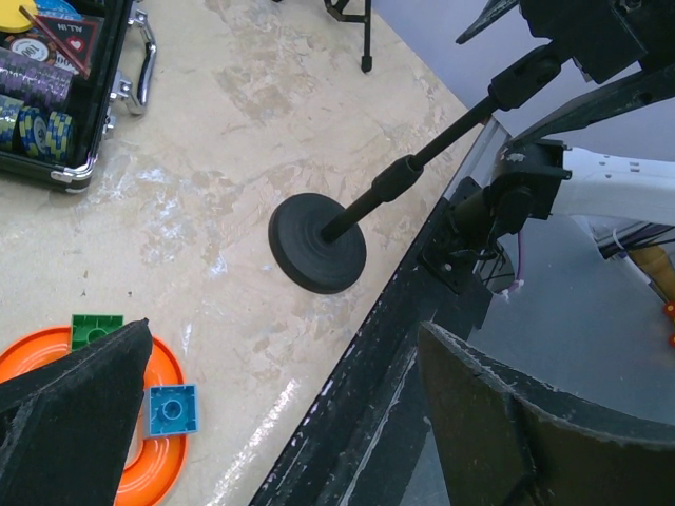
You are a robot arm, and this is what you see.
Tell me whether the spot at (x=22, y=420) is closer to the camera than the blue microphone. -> Not visible.
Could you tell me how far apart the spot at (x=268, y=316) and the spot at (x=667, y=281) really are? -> 794 mm.
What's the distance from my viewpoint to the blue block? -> 295 mm.
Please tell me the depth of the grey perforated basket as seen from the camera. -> Not in frame.
